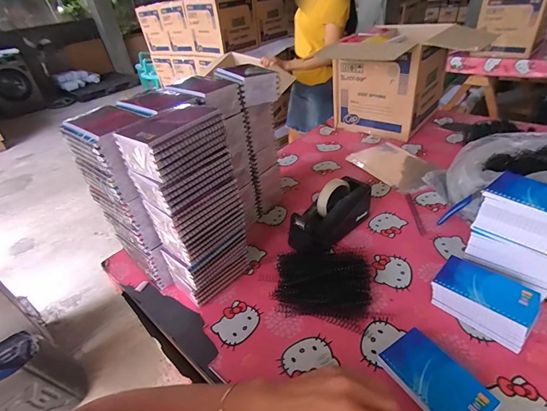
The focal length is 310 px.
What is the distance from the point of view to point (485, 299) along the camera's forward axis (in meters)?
0.479

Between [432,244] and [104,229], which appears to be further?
[104,229]

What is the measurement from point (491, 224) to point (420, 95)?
24.34 inches

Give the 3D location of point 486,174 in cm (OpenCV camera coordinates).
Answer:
(45.9, -6.6, 65.9)

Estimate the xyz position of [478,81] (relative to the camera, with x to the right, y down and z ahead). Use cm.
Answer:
(134.6, -81.4, 200.7)

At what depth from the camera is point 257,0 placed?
2.058m

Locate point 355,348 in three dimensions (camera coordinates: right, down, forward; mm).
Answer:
(132, 230, 492)

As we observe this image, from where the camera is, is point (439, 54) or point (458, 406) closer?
point (458, 406)

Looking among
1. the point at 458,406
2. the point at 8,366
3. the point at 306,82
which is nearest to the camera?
the point at 458,406

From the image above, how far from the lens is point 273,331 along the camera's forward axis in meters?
0.531

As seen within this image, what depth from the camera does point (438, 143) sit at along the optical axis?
40.65 inches

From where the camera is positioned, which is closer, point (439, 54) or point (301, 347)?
point (301, 347)

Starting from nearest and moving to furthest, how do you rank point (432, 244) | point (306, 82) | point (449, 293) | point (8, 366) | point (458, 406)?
1. point (458, 406)
2. point (449, 293)
3. point (432, 244)
4. point (8, 366)
5. point (306, 82)

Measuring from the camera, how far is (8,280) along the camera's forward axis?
2092 millimetres

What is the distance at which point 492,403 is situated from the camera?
392mm

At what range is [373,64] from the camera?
1.010 metres

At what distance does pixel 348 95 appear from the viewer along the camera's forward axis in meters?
1.132

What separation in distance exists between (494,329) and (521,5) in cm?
201.9

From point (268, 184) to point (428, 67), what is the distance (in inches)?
26.48

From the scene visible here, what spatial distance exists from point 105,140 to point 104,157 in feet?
0.079

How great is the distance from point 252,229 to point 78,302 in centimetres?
167.0

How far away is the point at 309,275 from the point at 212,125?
12.63 inches

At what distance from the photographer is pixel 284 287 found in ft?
1.900
